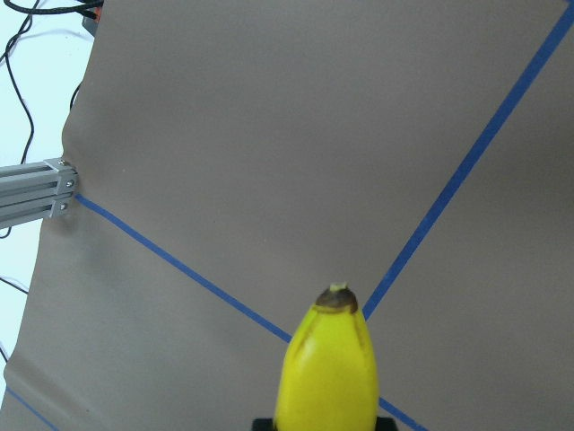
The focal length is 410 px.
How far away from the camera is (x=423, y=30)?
33.8cm

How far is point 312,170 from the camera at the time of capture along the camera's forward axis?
1.309ft

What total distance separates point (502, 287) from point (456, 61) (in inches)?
7.75

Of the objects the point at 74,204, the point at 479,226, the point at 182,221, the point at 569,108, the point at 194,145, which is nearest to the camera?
the point at 569,108

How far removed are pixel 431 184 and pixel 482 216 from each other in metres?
0.050

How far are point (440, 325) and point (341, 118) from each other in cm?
21.4

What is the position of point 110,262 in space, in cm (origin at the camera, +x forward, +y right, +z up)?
(52.0, -22.2, -6.1)

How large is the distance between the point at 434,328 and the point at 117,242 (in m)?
0.375

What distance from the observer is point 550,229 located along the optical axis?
338mm

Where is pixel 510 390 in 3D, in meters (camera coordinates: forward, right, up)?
(0.379, 0.205, -0.162)

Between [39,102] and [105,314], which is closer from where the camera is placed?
[105,314]

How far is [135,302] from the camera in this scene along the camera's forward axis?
521mm

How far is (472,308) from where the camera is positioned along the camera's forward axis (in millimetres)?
375

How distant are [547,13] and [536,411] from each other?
1.111 feet

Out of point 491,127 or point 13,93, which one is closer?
point 491,127

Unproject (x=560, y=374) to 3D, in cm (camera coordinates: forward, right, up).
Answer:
(36.1, 23.9, -14.1)

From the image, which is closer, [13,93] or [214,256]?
[214,256]

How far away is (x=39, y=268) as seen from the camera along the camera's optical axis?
1.868 feet

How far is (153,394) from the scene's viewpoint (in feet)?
1.801

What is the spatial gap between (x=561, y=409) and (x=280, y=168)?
33.7cm

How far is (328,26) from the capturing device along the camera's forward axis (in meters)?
0.363

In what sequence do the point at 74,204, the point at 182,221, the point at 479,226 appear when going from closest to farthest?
the point at 479,226, the point at 182,221, the point at 74,204

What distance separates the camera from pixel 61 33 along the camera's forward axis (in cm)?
59.6
